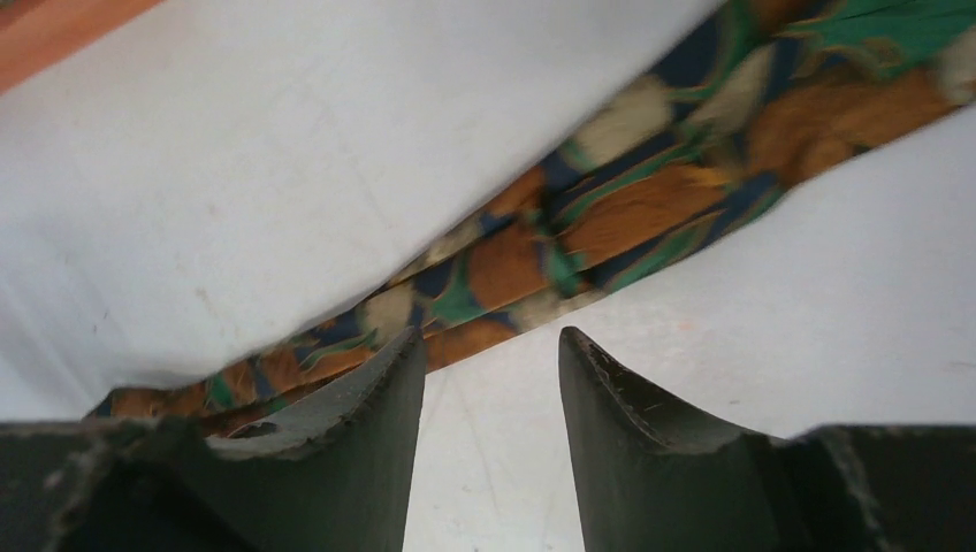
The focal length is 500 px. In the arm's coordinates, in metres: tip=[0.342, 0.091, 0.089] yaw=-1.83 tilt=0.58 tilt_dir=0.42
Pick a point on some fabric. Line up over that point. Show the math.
Fabric: at (801, 81)
Where the gripper would land: (548, 260)
Offset right in the image: about 0.075 m
Offset up in the image: about 0.068 m
Image right, in the arm's axes = (cos(yaw), sin(yaw)) = (cos(-1.83), sin(-1.83)) = (-0.256, -0.967)
Image up, in the arm's axes = (-sin(yaw), cos(yaw)) = (0.967, -0.256)
Move = offset right * image right + offset up * image up = 0.075 * (-0.256, -0.967) + 0.068 * (0.967, -0.256) = (0.047, -0.090) m
Target = tip + move = (0.342, 0.091) + (0.047, -0.090) = (0.389, 0.001) m
Length of the move = sqrt(0.047^2 + (-0.090)^2) = 0.102 m
Already lined up (within 0.02 m)? 0.102 >= 0.02, so no
